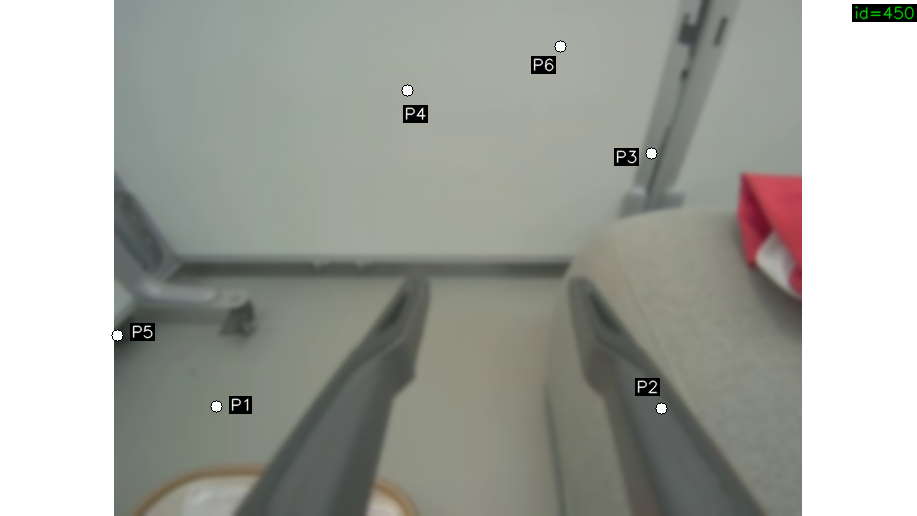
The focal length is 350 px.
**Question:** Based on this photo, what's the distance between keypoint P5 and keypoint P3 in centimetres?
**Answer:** 103 cm

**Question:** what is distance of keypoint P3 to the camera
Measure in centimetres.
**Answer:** 56 cm

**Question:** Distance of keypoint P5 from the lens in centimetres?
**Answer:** 69 cm

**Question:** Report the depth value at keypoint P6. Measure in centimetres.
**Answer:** 48 cm

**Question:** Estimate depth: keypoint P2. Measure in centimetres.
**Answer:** 6 cm

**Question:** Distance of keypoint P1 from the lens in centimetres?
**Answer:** 59 cm

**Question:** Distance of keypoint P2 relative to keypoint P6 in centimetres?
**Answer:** 54 cm

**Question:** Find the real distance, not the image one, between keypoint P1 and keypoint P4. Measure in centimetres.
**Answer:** 59 cm

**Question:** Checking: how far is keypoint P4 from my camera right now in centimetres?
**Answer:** 54 cm

